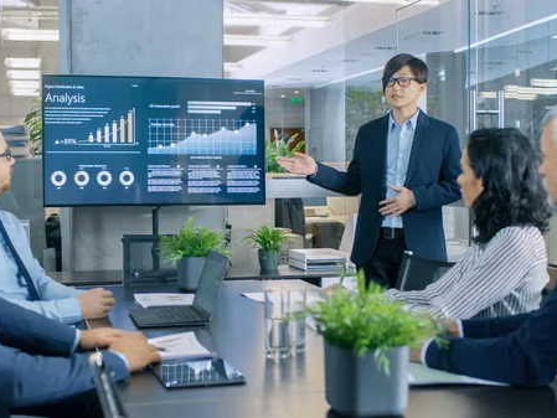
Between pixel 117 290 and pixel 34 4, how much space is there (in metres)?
2.89

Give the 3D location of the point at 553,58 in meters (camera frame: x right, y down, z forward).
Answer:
(1.37, -0.75, 3.99)

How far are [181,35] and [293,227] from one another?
6.31 ft

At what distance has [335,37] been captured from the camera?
25.4 ft

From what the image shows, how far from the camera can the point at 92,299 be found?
264cm

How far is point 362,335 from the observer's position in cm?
142

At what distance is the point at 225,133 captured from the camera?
180 inches

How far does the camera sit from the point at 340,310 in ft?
4.73

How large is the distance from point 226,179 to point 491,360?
9.88 feet

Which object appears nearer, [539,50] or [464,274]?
[464,274]

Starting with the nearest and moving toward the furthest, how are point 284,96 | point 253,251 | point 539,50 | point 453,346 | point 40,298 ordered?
point 453,346 → point 40,298 → point 539,50 → point 253,251 → point 284,96

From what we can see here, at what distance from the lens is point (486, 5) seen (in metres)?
4.56

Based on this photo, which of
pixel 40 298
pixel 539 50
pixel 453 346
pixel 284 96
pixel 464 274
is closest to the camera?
pixel 453 346

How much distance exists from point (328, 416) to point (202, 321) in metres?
1.02

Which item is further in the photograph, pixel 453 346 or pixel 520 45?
pixel 520 45

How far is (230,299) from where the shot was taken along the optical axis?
2.95 metres

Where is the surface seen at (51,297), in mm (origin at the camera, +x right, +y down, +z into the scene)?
(-843, 327, 2949)

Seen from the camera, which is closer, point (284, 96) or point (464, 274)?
point (464, 274)

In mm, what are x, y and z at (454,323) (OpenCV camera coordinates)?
(455, 295, 2069)

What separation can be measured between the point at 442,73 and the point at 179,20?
5.52 ft

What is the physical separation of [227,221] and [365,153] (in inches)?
61.7

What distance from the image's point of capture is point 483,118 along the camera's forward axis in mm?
4447

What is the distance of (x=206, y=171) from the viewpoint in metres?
4.55
